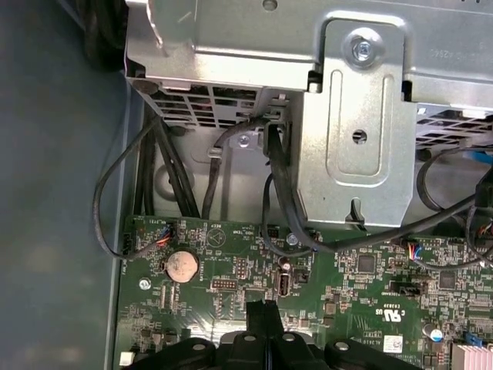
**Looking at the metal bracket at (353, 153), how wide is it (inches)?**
1.9

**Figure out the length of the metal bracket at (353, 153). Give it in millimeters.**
76

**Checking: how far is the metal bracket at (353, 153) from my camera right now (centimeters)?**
12.4

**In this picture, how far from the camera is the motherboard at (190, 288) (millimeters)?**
200

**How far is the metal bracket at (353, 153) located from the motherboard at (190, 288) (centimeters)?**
13.6

